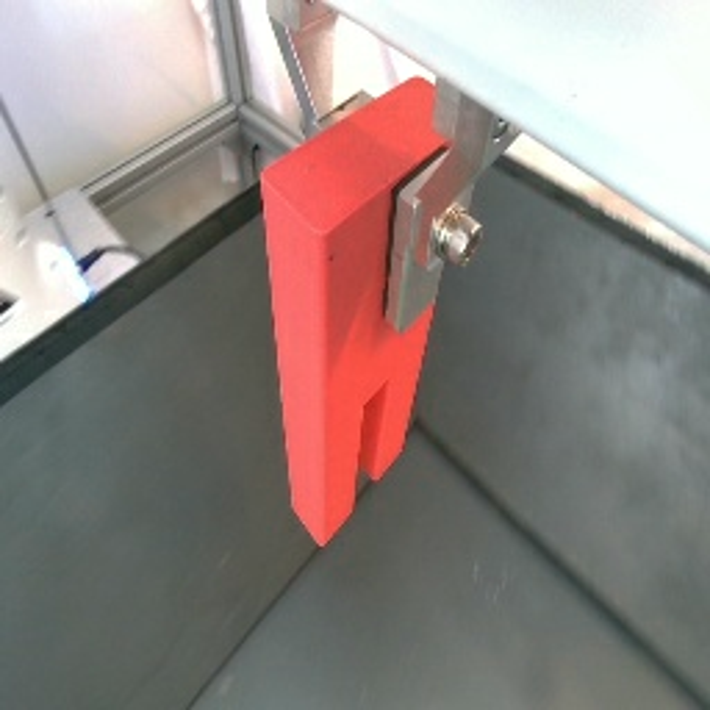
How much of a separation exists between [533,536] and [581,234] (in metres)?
0.204

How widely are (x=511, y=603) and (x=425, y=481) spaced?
10.7 centimetres

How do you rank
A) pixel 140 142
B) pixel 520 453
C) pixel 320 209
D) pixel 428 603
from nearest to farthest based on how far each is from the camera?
pixel 320 209, pixel 428 603, pixel 520 453, pixel 140 142

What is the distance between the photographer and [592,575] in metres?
0.359

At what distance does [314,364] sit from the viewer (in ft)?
0.464

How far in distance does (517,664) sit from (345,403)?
0.282 metres

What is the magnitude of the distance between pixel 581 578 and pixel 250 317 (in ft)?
1.052

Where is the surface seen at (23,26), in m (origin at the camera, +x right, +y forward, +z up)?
(-0.459, 0.613, 0.354)

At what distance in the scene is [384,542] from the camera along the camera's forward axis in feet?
1.286

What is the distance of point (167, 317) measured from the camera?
0.318 m

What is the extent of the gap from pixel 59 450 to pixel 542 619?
37.8 cm

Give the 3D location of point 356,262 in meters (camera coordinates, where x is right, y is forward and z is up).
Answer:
(0.003, 0.122, 0.020)

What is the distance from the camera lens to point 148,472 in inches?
12.19

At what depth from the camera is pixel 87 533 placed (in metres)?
0.289

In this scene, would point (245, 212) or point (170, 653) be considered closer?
point (170, 653)

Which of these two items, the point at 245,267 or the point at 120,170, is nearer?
the point at 245,267

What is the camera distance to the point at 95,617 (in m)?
0.291

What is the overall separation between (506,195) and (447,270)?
0.075 m

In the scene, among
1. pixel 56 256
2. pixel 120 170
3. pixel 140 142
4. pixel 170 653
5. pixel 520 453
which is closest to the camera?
pixel 170 653

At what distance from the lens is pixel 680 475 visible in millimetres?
333

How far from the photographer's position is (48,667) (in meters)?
0.277

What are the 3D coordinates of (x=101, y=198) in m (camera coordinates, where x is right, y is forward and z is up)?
(-0.395, 0.694, 0.193)

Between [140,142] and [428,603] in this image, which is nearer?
[428,603]
